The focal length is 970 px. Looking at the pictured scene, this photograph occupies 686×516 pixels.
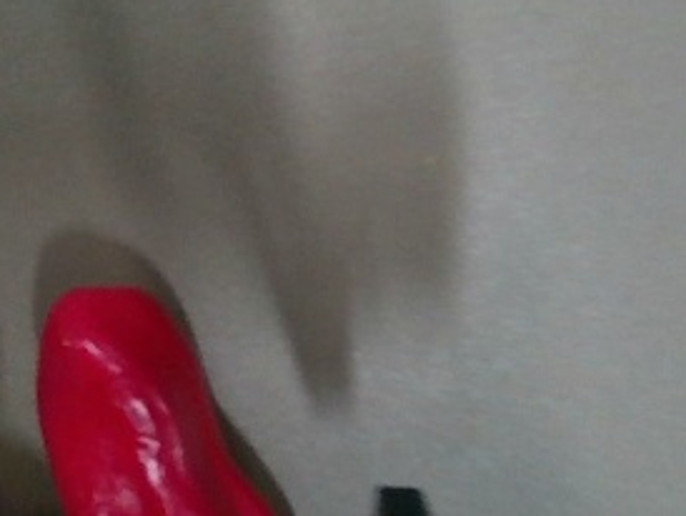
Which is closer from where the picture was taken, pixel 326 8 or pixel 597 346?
pixel 326 8

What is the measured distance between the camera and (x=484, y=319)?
176 millimetres

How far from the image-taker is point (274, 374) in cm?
17.6

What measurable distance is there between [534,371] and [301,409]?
4.2 cm

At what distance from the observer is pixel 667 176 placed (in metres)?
0.17

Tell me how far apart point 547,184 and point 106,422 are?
0.274 feet

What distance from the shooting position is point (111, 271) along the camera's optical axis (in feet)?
0.55

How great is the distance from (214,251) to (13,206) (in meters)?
0.04

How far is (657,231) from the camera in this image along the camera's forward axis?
17.3cm

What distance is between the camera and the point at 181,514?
15.5 centimetres

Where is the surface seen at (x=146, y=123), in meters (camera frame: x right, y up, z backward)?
(-0.033, 0.023, -0.161)

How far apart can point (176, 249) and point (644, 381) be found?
0.286 ft

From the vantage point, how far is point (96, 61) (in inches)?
6.18

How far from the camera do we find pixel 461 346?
17.7cm

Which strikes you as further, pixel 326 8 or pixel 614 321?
pixel 614 321

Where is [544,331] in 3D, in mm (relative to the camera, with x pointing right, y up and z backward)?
(35, -13, -177)

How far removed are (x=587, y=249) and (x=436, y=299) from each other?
0.089 ft

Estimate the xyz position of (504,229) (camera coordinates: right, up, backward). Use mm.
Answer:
(27, 5, -171)

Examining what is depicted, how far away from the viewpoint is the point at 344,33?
15.9 centimetres
